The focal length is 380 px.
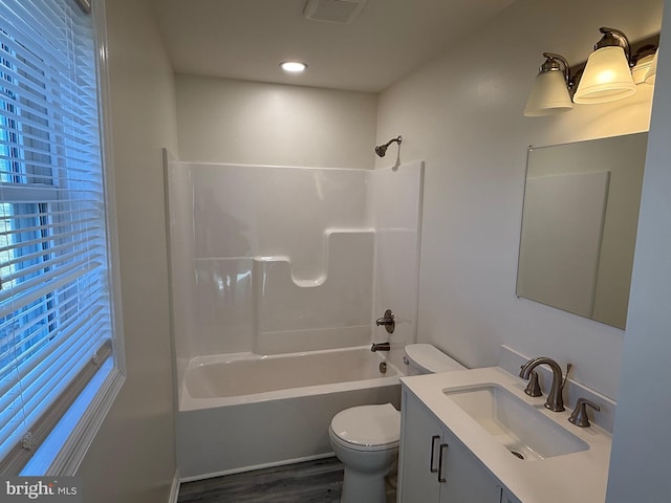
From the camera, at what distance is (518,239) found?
174 centimetres

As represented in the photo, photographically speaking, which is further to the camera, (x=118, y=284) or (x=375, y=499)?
(x=375, y=499)

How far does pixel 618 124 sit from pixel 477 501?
53.2 inches

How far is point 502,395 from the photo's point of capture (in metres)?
1.66

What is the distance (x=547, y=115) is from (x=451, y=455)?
1378 millimetres

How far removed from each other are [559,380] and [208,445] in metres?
1.99

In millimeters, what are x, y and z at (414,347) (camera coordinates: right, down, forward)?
(497, 602, 2391)

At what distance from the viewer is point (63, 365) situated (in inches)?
34.8

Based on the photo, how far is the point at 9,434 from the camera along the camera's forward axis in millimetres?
663

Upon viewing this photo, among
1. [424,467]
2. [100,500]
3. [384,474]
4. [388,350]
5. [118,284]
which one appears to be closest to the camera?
[100,500]

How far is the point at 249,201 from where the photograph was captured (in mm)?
2998

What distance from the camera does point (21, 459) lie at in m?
0.69

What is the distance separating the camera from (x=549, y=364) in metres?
1.48

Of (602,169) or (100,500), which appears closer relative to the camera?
(100,500)

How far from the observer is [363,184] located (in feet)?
10.7

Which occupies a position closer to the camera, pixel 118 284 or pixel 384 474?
pixel 118 284

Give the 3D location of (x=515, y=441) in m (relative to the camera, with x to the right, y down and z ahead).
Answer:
(0.73, 0.77, 1.54)

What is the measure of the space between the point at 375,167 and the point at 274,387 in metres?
2.02

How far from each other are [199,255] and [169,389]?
1.12 metres

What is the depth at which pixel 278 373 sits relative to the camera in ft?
10.1

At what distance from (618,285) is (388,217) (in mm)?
1816

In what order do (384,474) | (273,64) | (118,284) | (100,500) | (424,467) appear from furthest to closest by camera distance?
(273,64), (384,474), (424,467), (118,284), (100,500)

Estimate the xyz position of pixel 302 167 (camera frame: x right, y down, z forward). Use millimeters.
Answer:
(-270, -689, 3113)
